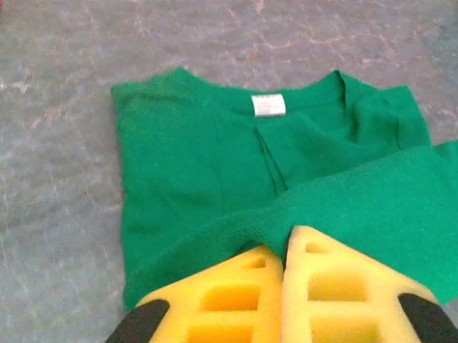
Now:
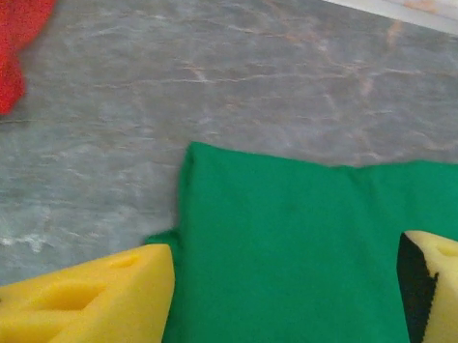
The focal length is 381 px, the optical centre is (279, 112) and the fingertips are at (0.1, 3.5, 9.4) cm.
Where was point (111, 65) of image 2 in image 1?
out of view
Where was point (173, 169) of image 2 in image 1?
[116, 49]
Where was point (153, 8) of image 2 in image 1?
out of view
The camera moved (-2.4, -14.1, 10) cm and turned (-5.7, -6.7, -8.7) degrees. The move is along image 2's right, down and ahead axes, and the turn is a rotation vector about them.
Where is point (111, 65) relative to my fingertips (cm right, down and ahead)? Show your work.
Match in image 1: out of view, so can't triangulate
Depth by eye ≈ 24.9 cm
Right of the camera = (x - centre x) × depth / focal length = (111 - 279) × 24.9 / 381 = -11.0 cm
Down from the camera = (y - centre y) × depth / focal length = (65 - 112) × 24.9 / 381 = -3.1 cm
From the fingertips = (right, down, depth) - fingertips = (-11.0, -3.1, 24.9) - (0.1, 3.5, 9.4) = (-11.1, -6.6, 15.5) cm
Is that point where the fingertips would close? no
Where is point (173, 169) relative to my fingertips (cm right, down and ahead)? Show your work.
Match in image 1: (116, 49)
Lens distortion: small
With the camera's turn undone = (116, 49) rotated by (5.7, 6.7, 8.7) degrees = (177, -8)
Parallax in y = -8 - 169 = -177 px
Pixels from centre = -8 - 112 = -120 px
Depth = (focal length × move down - pixels from centre × move ahead) / parallax = (381 × (-14.1) - (-120) × 10) / (-177) = (-5372.1 - (-1200)) / (-177) = -4172.1 / (-177) = 23.6 cm
Right of the camera = (x - centre x) × depth / focal length = (173 - 279) × 23.6 / 381 = -6.6 cm
Down from the camera = (y - centre y) × depth / focal length = (169 - 112) × 23.6 / 381 = 3.5 cm
From the fingertips = (right, down, depth) - fingertips = (-6.6, 3.5, 23.6) - (0.1, 3.5, 9.4) = (-6.7, 0.0, 14.2) cm
Is that point where the fingertips would close? no
